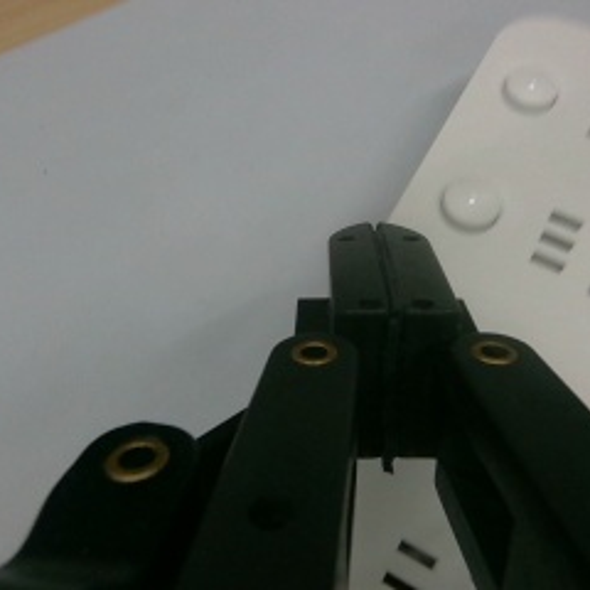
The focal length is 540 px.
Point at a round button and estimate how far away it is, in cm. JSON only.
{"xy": [470, 205], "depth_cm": 13.4}
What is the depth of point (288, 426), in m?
0.062
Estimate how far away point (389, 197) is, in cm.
17.3
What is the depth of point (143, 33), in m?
0.214
